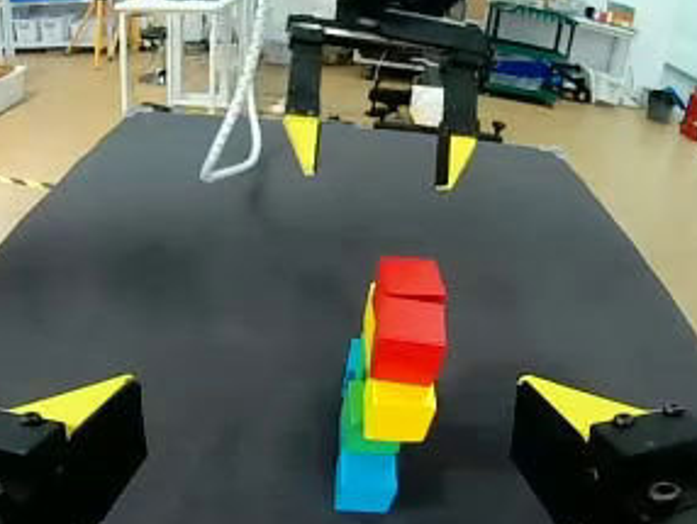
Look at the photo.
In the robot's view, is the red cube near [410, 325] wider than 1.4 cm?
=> yes
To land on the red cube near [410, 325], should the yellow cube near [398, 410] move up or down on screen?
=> up
